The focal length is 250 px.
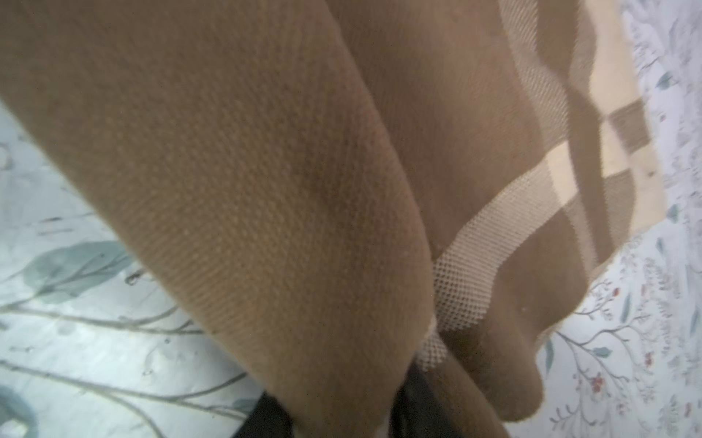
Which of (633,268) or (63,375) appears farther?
(633,268)

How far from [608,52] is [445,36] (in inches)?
6.08

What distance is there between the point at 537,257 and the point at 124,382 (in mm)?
187

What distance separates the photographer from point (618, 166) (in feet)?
0.561

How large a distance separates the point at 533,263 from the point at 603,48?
149 mm

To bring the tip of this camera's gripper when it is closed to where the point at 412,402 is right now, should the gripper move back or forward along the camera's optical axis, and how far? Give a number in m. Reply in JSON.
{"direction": "back", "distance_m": 0.031}

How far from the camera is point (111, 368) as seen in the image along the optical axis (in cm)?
7.6

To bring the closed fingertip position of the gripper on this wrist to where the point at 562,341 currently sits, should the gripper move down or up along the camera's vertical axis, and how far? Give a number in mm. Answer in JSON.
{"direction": "down", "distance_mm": 32}

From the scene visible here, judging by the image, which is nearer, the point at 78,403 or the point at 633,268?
the point at 78,403

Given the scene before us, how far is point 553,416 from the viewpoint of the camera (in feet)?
0.554

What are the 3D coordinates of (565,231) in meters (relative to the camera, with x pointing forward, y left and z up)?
(0.146, -0.130, -0.010)

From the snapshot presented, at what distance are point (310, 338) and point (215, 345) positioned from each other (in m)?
0.045

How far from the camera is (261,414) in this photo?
0.201 ft

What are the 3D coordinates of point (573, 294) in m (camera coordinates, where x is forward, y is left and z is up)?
(0.154, -0.142, -0.047)

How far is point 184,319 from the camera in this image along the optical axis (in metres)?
0.083

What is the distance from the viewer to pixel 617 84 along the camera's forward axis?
170mm

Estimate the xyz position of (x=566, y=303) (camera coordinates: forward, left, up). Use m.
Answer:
(0.153, -0.137, -0.052)

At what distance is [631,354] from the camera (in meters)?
0.212

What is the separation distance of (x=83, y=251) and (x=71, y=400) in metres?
0.041

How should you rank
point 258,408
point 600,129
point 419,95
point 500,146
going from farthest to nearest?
1. point 600,129
2. point 500,146
3. point 419,95
4. point 258,408

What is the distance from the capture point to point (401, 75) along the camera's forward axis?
9.1cm

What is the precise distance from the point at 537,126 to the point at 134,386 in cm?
20.6

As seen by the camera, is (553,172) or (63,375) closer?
(63,375)

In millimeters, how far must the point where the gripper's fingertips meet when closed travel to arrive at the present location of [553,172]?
145

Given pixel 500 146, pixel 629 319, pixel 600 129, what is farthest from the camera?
pixel 629 319

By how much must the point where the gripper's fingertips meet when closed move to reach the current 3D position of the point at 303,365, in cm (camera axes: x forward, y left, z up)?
(-2.9, 1.3, 1.3)

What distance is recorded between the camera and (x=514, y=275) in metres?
0.129
